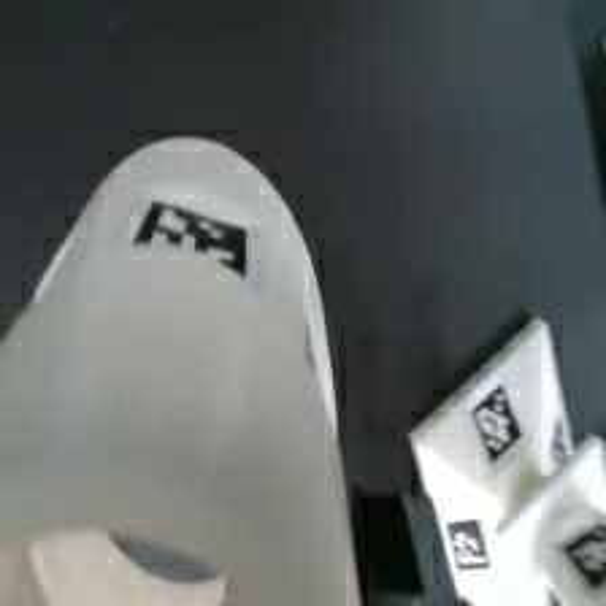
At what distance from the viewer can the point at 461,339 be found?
25.9 cm

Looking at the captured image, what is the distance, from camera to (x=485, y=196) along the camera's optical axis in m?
0.253

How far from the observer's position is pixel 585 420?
275mm

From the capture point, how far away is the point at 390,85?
0.240m

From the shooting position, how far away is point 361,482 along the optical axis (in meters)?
0.261

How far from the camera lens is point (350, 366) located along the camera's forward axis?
25.3 centimetres

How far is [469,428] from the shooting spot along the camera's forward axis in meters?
0.250

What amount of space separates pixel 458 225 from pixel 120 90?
0.193 meters

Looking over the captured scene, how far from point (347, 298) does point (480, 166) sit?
3.50 inches

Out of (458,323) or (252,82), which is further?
(458,323)

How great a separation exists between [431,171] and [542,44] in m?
0.076

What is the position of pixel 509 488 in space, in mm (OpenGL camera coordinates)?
(113, -60, -240)

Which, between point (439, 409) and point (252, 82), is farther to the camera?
point (439, 409)

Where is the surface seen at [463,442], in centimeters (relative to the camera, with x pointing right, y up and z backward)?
(9.1, -4.7, -25.0)

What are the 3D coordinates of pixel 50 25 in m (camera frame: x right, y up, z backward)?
(-0.131, 0.078, -0.217)

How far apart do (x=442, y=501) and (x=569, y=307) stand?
10.6 cm

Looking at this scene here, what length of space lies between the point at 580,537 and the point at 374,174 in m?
0.141

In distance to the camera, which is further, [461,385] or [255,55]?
[461,385]

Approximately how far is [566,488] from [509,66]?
13.3cm

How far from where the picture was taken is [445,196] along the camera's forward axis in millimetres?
250

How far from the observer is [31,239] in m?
0.226
